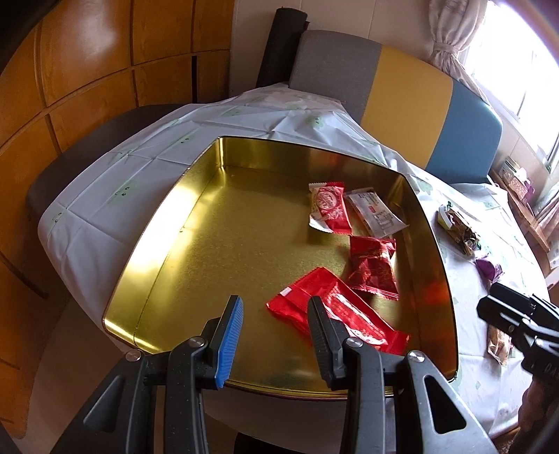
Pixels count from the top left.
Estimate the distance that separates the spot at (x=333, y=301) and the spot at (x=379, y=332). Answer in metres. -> 0.050 m
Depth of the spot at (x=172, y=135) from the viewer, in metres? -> 0.371 m
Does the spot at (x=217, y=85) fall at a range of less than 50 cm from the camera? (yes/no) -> No
